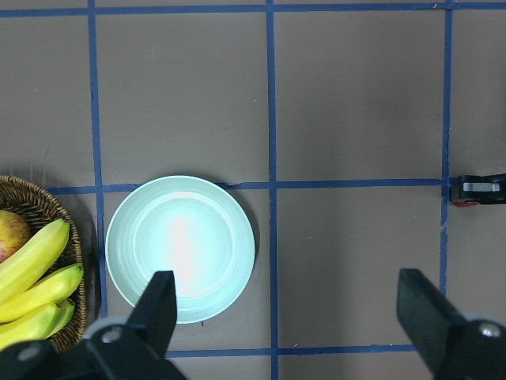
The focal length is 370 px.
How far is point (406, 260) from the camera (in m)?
0.52
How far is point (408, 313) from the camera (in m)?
0.14
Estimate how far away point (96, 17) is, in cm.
49.1
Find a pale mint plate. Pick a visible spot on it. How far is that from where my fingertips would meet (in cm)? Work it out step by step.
Where the fingertips would meet: at (286, 278), depth ≈ 15.9 cm
Pale mint plate: at (179, 223), depth ≈ 50.7 cm
Ahead = object depth - fingertip depth = 50.7 - 15.9 = 34.8 cm
Right of the fingertips ≈ -12.1 cm
Down from the fingertips ≈ 1.0 cm
Total distance = √(ahead² + right² + down²) = √(34.8² + (-12.1)² + 1.0²) = 36.9 cm
